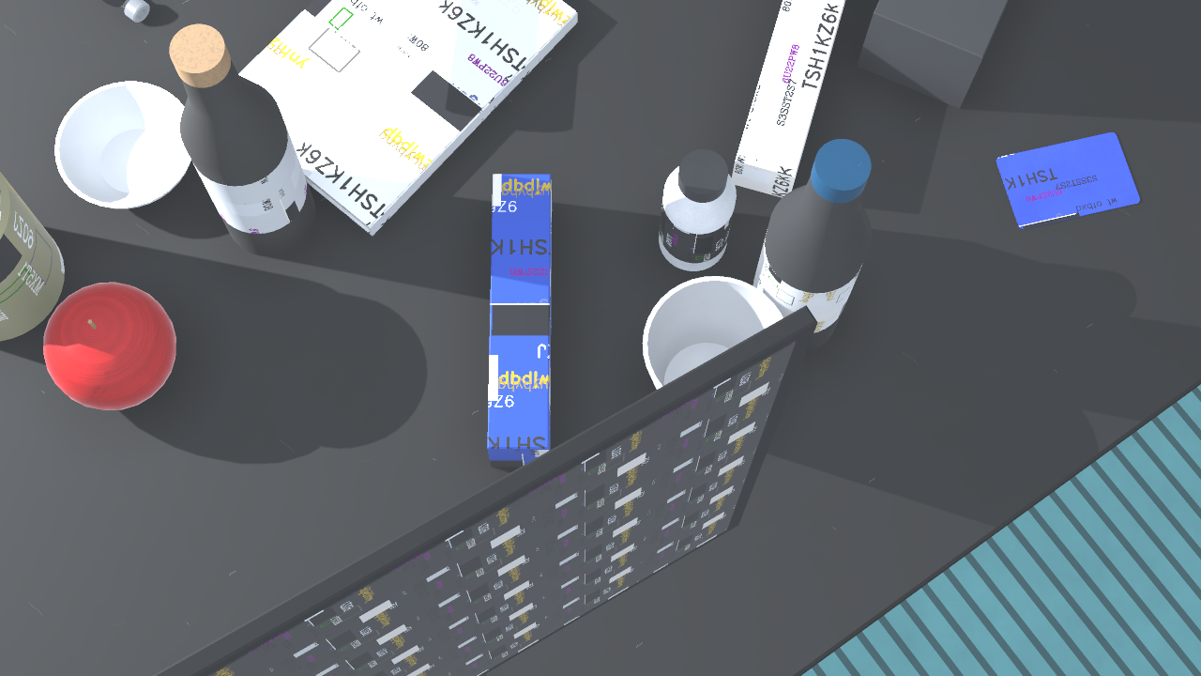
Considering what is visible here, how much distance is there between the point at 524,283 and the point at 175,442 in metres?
0.246

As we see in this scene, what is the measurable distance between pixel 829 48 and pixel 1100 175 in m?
0.203

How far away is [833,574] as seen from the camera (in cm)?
107.0

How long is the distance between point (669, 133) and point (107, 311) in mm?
389

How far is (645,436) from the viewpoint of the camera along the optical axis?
2.116 ft

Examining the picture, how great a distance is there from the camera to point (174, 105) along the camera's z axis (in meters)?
1.139

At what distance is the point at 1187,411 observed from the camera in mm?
2023

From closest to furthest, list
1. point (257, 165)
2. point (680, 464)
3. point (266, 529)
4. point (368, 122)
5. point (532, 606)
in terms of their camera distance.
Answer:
point (680, 464)
point (532, 606)
point (257, 165)
point (266, 529)
point (368, 122)

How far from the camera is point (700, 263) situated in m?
1.121

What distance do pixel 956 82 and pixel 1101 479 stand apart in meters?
0.979

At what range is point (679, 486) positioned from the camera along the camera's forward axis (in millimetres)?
770

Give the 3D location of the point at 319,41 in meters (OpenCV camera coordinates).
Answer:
(-0.192, -0.203, 1.170)

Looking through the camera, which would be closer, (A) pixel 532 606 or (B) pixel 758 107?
(A) pixel 532 606

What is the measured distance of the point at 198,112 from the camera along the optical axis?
970 millimetres

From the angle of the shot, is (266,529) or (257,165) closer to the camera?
(257,165)

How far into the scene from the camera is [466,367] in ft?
3.646

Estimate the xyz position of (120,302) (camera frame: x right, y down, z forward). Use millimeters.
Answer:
(-295, -22, 1050)
